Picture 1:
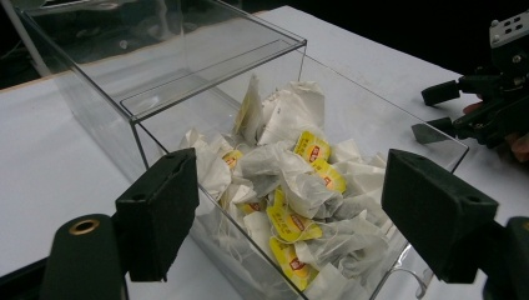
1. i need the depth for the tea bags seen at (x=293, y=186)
150 millimeters
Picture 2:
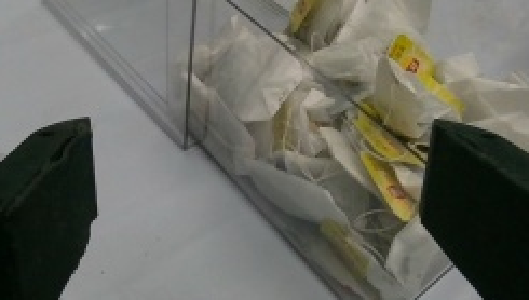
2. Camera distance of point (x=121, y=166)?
247 millimeters
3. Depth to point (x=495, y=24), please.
255 millimeters
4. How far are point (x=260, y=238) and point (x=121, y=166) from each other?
83 millimeters
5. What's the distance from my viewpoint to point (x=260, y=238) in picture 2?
234 millimeters
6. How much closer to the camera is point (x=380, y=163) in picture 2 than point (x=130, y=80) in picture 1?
133 millimeters
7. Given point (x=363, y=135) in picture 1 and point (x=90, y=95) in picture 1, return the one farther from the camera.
point (x=363, y=135) in picture 1
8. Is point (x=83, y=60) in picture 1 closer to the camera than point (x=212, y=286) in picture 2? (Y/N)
N
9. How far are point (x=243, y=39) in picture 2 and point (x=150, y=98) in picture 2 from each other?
78 millimeters
